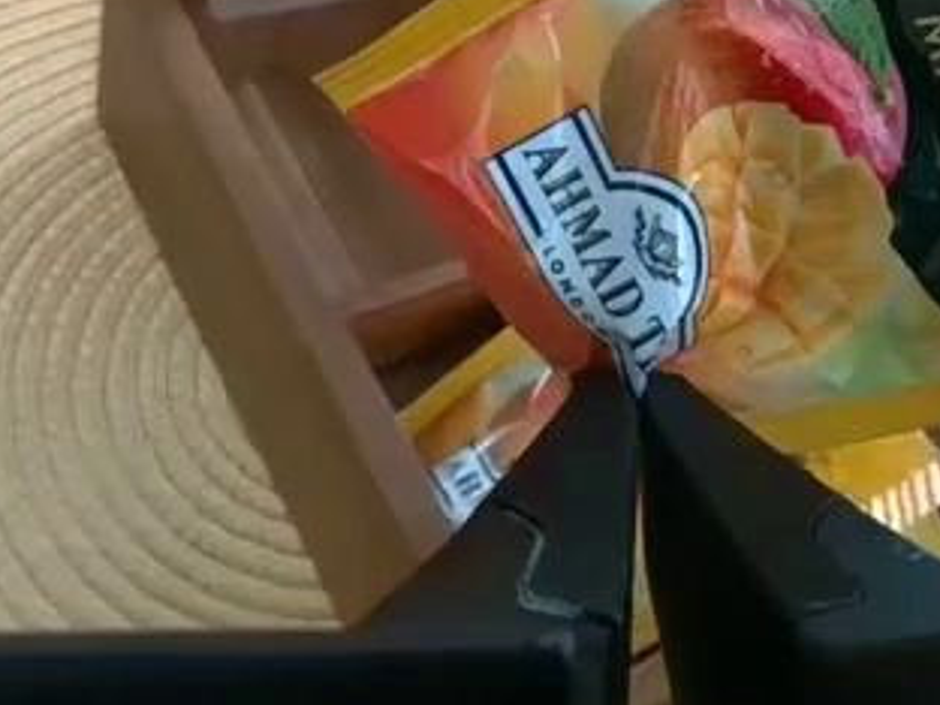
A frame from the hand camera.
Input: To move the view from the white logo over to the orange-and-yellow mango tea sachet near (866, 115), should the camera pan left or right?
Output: Right
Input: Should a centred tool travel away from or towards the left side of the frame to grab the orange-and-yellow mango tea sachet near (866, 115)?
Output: Away from
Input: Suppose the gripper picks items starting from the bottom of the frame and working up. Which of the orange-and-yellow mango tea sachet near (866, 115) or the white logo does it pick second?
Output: The orange-and-yellow mango tea sachet
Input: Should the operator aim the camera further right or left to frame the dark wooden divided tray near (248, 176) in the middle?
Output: Left
